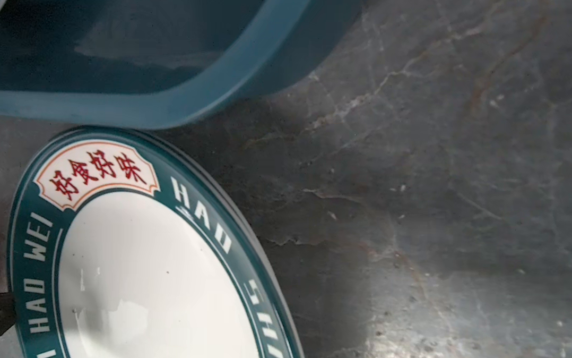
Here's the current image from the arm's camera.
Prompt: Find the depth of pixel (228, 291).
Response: 147 millimeters

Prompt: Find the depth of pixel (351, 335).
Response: 148 millimeters

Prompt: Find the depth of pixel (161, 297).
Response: 169 millimeters

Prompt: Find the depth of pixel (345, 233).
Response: 145 millimeters

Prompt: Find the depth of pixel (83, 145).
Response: 156 millimeters

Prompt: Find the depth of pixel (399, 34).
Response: 132 millimeters

